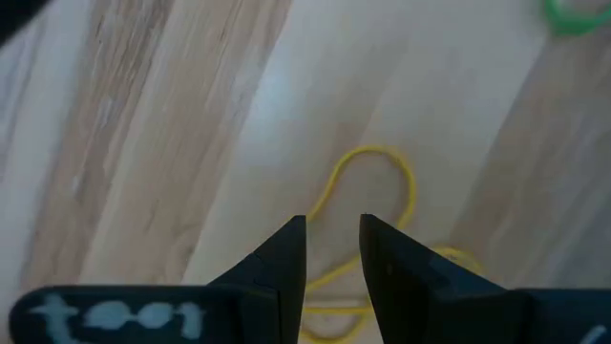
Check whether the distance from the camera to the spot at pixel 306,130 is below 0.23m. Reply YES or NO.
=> YES
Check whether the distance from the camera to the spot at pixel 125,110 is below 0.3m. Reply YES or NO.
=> YES
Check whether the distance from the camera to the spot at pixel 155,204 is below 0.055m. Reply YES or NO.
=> NO
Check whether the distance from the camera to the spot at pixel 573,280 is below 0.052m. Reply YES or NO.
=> NO
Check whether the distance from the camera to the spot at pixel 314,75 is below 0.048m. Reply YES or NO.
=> NO
